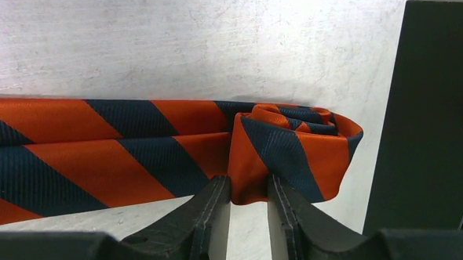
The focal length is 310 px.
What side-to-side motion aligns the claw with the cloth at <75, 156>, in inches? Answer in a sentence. The left-right offset of the cloth at <75, 156> with respect to the end effector is 2.6 in left.
